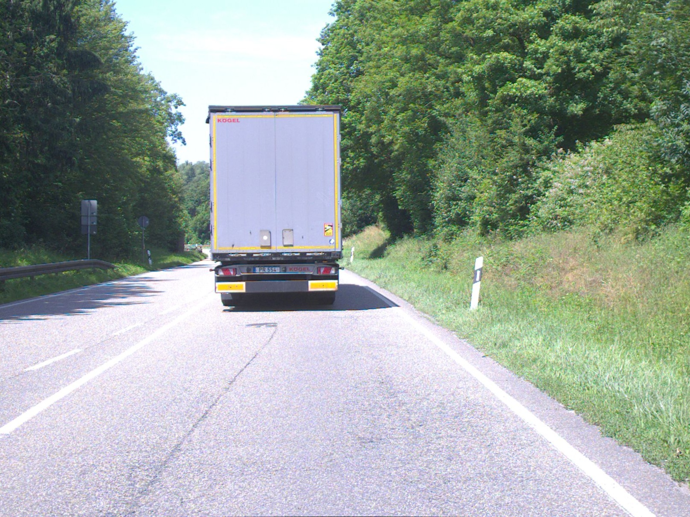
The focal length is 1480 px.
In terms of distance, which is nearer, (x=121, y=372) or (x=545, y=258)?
(x=121, y=372)

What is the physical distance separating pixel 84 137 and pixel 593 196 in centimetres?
3427

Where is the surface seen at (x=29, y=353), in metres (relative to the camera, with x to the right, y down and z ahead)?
(-4.12, 1.23, 19.24)

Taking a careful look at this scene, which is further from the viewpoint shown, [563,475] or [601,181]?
[601,181]

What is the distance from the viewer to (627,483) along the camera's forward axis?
909 centimetres

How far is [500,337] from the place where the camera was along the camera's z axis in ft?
66.2

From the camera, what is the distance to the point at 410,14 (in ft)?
255

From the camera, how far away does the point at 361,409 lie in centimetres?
1290

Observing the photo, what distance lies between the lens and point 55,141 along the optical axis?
207 ft

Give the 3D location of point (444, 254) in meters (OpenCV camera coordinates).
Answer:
(4.22, -0.16, 62.81)

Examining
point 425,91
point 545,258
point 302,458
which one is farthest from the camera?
point 425,91

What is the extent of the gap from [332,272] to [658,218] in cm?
687

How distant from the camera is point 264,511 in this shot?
811 cm

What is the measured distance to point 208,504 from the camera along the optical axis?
329 inches

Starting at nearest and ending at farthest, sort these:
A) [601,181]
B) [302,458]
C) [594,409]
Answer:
[302,458], [594,409], [601,181]

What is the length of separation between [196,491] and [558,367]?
8025 mm

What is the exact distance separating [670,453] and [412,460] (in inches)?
69.5

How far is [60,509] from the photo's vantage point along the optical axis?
819 cm

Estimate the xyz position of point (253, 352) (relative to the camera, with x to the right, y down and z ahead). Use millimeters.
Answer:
(-1179, 1204, 19062)

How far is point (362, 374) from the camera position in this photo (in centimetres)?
1604

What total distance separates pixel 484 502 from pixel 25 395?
6.62m

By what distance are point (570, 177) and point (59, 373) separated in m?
28.4

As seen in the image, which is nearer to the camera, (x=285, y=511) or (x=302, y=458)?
(x=285, y=511)
